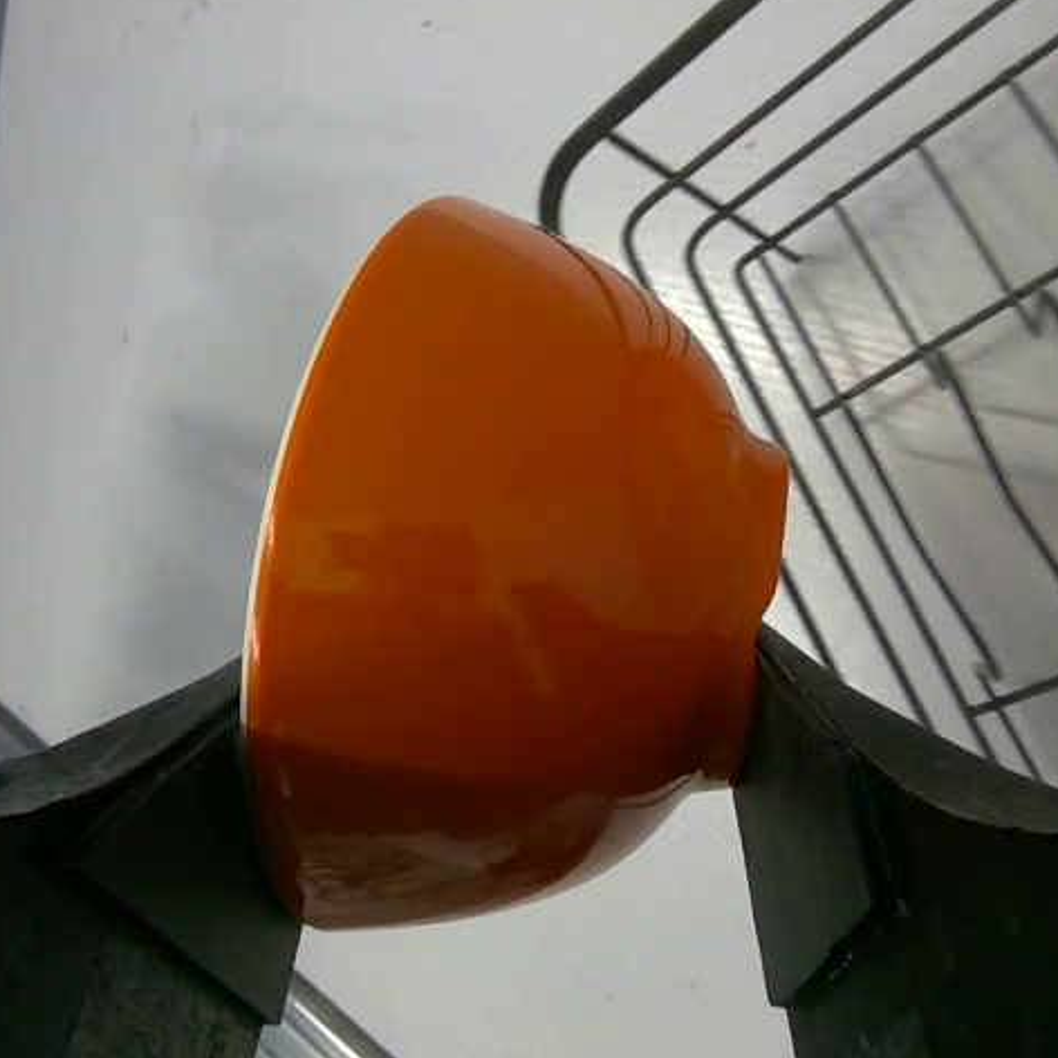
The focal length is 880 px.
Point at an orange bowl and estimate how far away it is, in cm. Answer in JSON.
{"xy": [514, 577], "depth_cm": 9.8}
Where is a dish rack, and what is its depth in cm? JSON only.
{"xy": [873, 218], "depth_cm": 31.0}
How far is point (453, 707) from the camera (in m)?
0.097
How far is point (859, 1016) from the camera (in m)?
0.078
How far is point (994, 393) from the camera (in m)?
0.290
